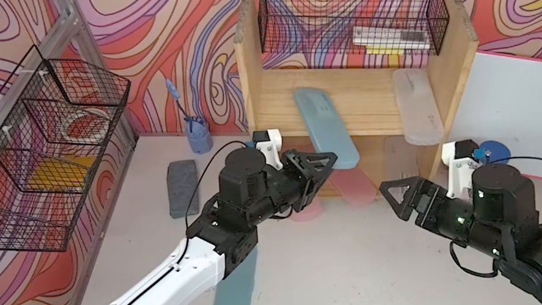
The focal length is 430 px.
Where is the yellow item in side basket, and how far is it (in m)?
(69, 172), 0.726 m
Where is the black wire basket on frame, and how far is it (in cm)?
(20, 181), 75.0 cm
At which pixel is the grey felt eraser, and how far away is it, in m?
(182, 174), 1.105 m
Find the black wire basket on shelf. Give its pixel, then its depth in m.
(353, 3), 0.982 m
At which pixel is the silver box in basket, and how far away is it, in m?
(376, 39), 0.833 m
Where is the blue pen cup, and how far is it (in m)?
(199, 130), 1.127 m
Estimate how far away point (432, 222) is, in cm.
62.1
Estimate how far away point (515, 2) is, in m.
0.98
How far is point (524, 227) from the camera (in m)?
0.52
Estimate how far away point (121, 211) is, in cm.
107.9
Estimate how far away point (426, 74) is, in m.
0.94
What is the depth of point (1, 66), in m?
0.76
